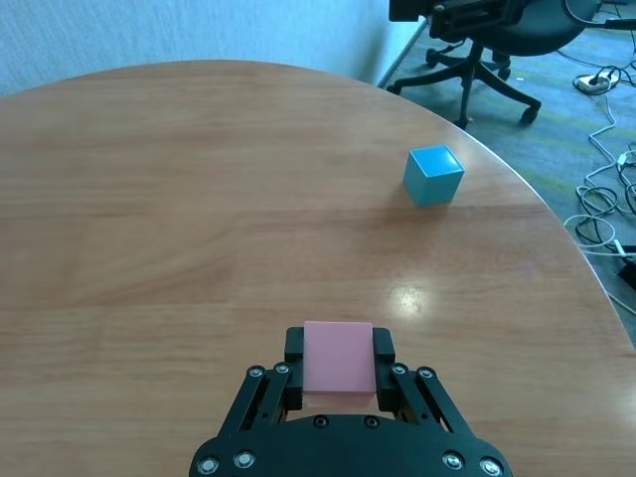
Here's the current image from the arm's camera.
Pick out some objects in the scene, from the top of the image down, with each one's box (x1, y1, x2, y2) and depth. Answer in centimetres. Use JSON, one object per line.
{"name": "black office chair", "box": [387, 0, 598, 129], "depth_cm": 117.4}
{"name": "power strip", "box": [573, 72, 619, 94], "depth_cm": 184.1}
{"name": "blue cube", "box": [403, 145, 464, 207], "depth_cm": 27.1}
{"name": "black cable", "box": [617, 162, 636, 215], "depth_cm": 141.0}
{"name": "black cable", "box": [574, 186, 618, 253], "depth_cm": 138.6}

